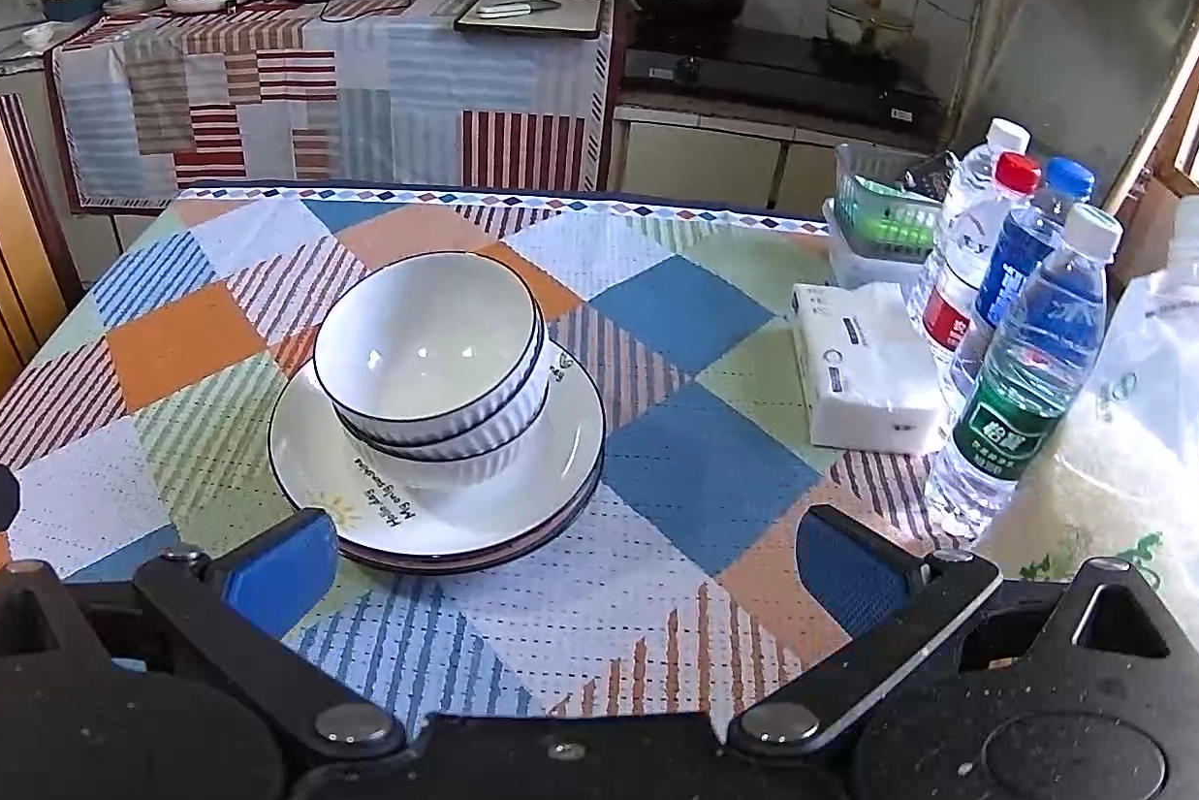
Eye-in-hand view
To place the patchwork checked cloth at <331, 91> at the horizontal centre of the image, should we move it left or right? Answer: Right.
With respect to the picture, does the bowl at <428, 349> head down or up to reach the white plate at <380, 516>? Answer: Down.
With fingers that open to 6 cm, is the bowl at <428, 349> narrow enough for the gripper to close around it? Reply YES or NO. Answer: NO.
